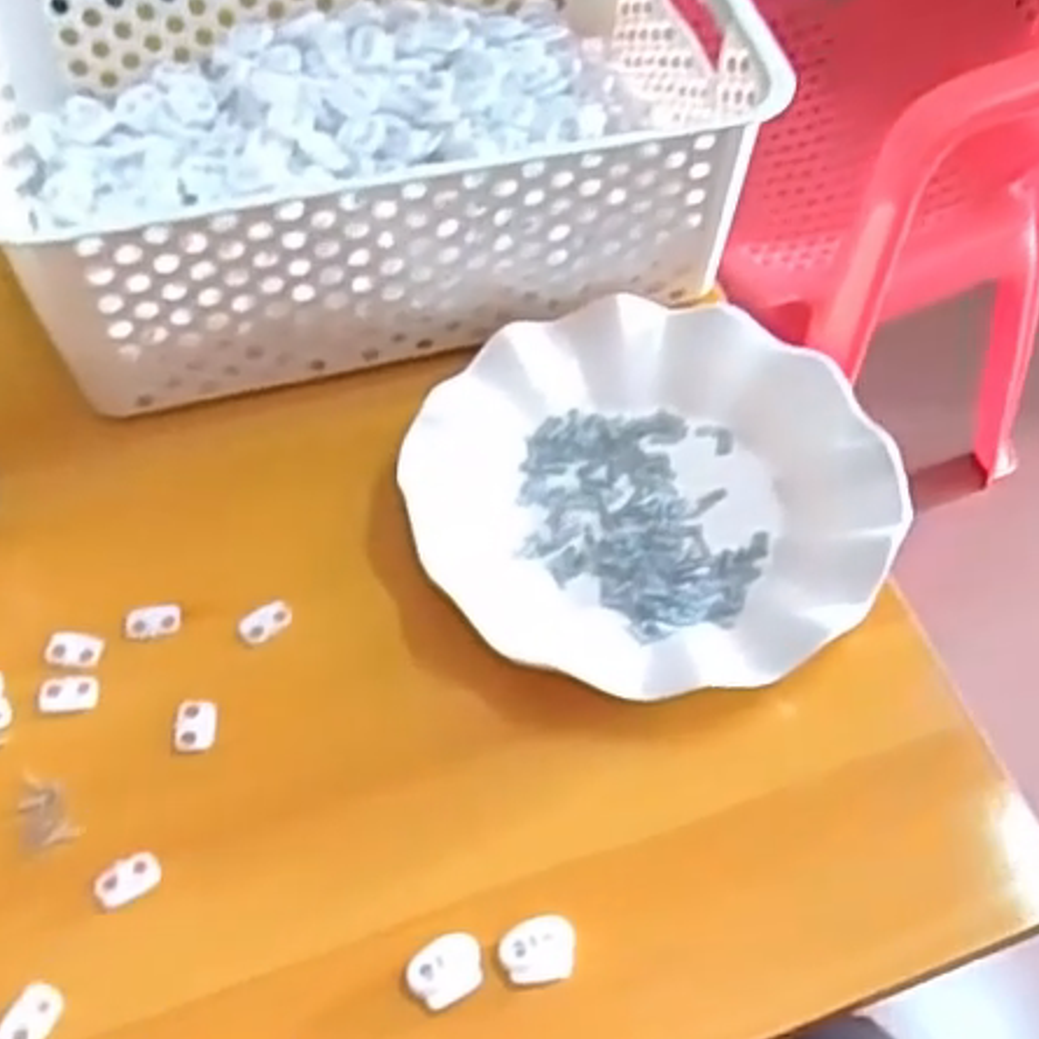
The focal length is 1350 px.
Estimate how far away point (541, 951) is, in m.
0.42
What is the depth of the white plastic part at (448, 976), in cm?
42.1
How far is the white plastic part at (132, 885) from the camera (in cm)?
43.5
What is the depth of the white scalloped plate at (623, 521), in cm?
52.8
